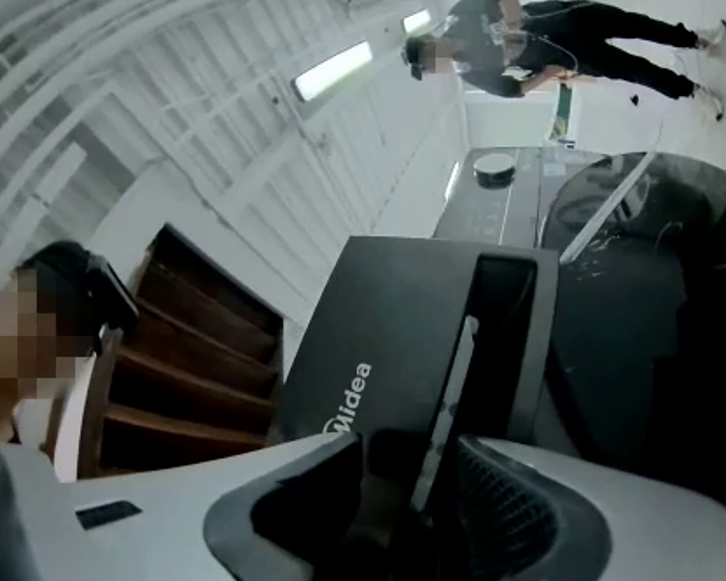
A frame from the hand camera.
**Question:** which of the spot at x=399, y=210 and the spot at x=342, y=147 does the camera see from farther away
Format: JSON
**Answer:** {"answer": "spot at x=399, y=210"}

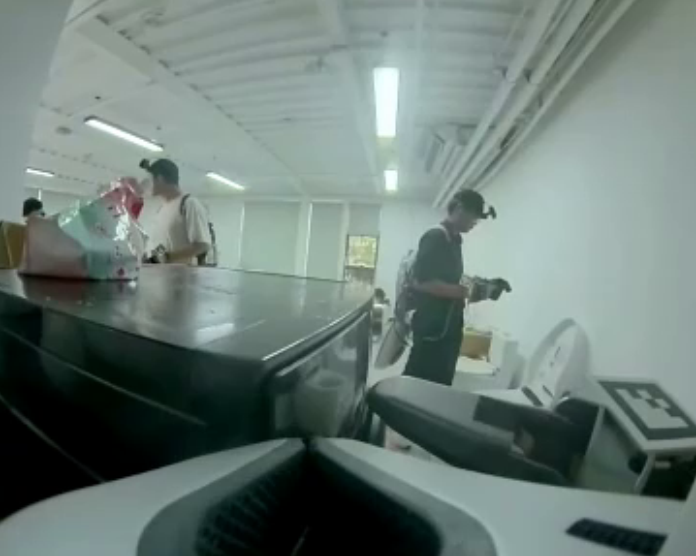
**Question:** which of the spot at x=221, y=72 and the spot at x=134, y=425 does the camera see from farther away
Format: JSON
**Answer:** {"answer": "spot at x=221, y=72"}

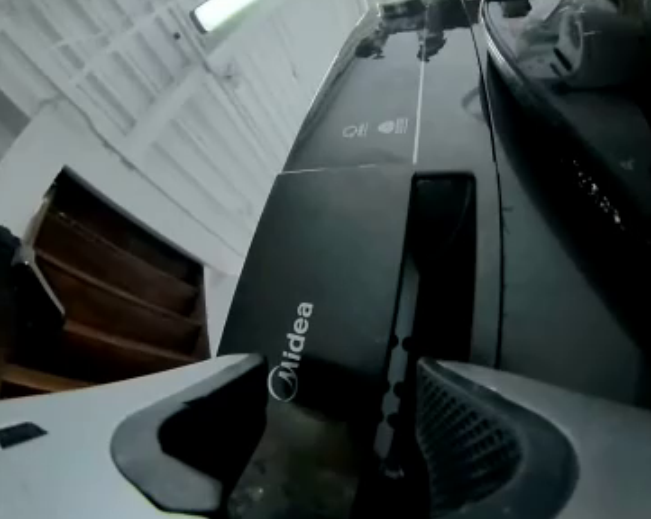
**Question:** which of the spot at x=112, y=303 and the spot at x=100, y=346 does the camera see from farther away
Format: JSON
**Answer:** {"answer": "spot at x=112, y=303"}

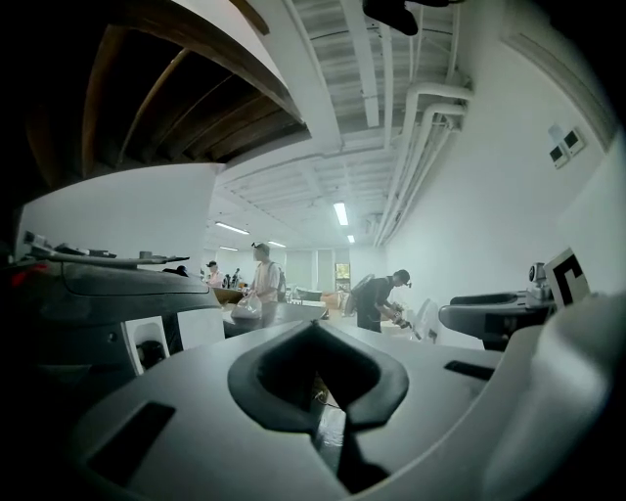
**Question:** which of the spot at x=201, y=187 and the spot at x=353, y=115 does the camera see from farther away
Format: JSON
**Answer:** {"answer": "spot at x=201, y=187"}

